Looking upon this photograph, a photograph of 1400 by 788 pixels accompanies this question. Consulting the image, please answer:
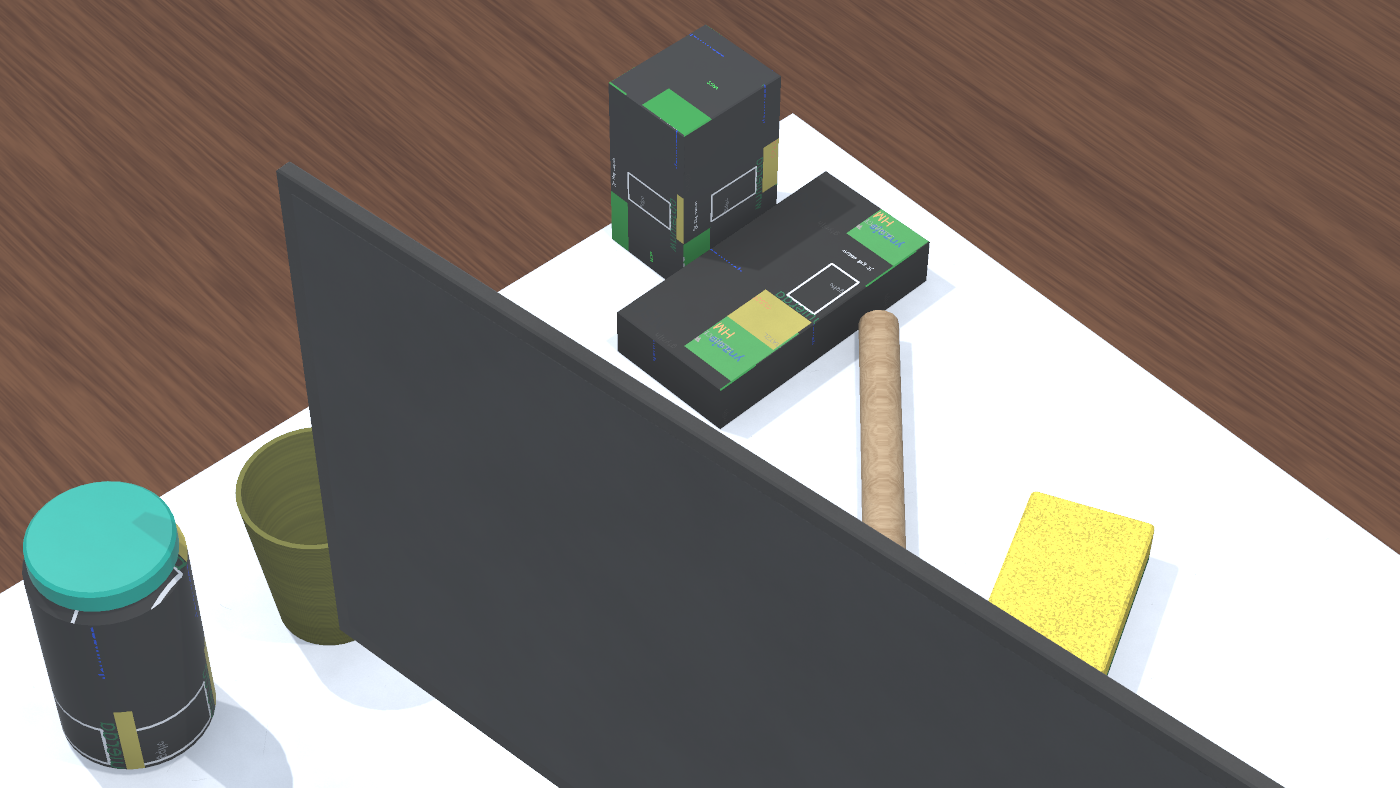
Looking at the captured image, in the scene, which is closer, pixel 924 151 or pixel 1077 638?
pixel 1077 638

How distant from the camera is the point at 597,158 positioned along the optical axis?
296.9 centimetres

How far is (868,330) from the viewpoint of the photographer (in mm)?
1737

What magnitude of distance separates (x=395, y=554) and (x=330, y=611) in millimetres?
215

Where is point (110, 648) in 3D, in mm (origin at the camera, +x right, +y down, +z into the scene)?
(-301, 130, 1457)

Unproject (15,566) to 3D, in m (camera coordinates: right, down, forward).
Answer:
(-0.622, 0.157, 2.591)

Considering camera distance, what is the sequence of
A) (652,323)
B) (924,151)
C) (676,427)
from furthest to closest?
(924,151), (652,323), (676,427)

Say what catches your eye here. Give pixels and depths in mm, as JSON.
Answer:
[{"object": "jar", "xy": [119, 624], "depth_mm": 1445}]

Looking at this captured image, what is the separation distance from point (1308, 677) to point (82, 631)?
0.669m

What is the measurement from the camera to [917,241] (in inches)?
69.79

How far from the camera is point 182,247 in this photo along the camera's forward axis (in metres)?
2.874

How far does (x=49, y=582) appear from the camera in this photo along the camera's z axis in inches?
56.52

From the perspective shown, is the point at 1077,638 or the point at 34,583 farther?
the point at 1077,638

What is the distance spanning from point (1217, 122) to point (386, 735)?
1691 mm

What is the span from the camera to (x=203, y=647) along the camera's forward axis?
1.523m

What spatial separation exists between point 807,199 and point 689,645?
24.46 inches

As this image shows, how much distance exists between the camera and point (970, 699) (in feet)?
3.614

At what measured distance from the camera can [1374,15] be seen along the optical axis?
3.135 meters
